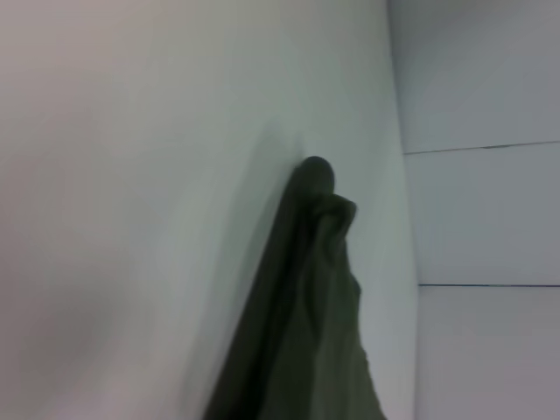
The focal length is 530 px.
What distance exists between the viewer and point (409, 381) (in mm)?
1025

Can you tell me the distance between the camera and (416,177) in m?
1.099

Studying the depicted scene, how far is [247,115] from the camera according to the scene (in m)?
0.282

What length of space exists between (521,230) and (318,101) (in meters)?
0.848

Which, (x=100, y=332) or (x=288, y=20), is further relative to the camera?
(x=288, y=20)

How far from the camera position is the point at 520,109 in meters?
0.963

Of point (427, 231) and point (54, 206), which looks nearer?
point (54, 206)

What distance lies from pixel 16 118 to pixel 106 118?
0.037 meters

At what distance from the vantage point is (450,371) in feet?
3.643

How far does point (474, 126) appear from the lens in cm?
100.2

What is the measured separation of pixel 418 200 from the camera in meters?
1.134

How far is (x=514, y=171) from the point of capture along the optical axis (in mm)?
1042

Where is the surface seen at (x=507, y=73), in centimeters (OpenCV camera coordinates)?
(40.1, -24.2, 92.5)

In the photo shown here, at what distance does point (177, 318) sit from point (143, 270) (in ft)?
0.095

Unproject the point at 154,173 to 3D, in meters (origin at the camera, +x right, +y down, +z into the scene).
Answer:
(-0.043, -0.014, 0.192)

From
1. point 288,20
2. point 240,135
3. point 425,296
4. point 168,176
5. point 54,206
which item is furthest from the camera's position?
point 425,296

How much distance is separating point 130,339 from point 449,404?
101.9 centimetres

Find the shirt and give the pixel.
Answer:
[306, 307]
